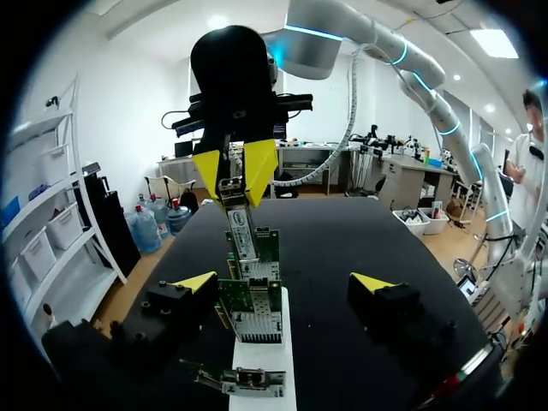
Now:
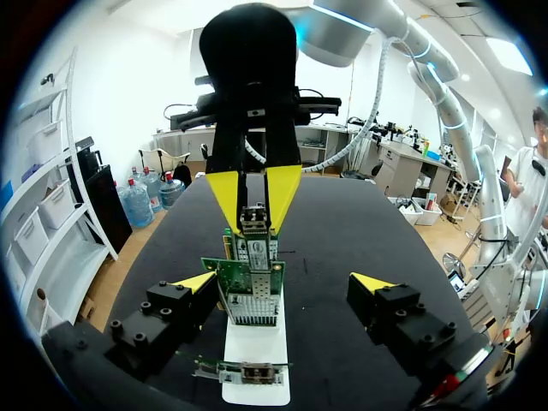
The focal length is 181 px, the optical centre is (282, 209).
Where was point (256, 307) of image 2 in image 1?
[259, 324]
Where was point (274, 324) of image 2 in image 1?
[279, 341]
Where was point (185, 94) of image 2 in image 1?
hidden
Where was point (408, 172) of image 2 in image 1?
[411, 183]
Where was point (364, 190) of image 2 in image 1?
[365, 204]
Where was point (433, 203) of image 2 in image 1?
[439, 210]
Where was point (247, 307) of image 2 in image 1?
[250, 325]
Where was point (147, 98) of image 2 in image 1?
[151, 126]
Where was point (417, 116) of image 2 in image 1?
[415, 126]
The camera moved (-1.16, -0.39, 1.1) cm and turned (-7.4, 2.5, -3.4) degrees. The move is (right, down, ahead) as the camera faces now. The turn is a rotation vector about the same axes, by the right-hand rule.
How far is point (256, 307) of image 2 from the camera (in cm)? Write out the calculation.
Match in image 1: (259, 324)
Lens distortion: too large to triangulate
Depth by eye ~ 16.2 cm
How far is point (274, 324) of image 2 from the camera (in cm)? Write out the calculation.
Match in image 1: (279, 341)
Lens distortion: too large to triangulate
Depth by eye ~ 18.9 cm
